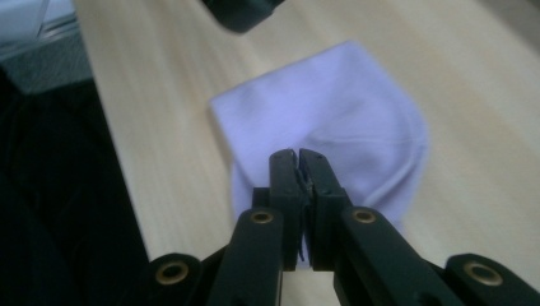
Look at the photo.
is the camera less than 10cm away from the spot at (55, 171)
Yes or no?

No.

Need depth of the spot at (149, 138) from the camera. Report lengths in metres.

About 0.148m.

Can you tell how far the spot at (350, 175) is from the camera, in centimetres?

Approximately 10.4cm.

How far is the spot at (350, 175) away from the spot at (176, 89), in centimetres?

I get 11.0cm.

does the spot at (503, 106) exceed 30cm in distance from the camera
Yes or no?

No.

